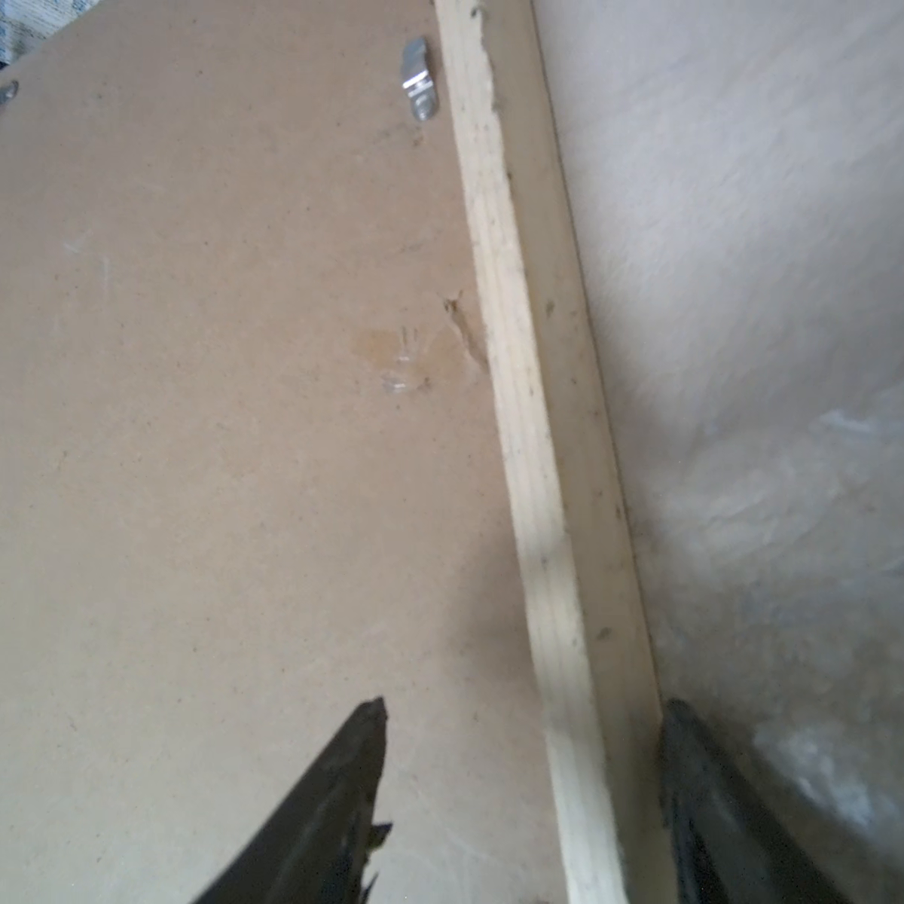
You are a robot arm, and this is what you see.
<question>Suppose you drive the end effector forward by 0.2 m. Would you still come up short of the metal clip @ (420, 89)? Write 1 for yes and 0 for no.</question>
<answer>0</answer>
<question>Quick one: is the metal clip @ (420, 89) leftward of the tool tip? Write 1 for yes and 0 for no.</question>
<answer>1</answer>
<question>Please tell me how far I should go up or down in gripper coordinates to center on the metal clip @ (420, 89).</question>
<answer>0.106 m up</answer>
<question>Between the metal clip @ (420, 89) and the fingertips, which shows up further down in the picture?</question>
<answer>the fingertips</answer>
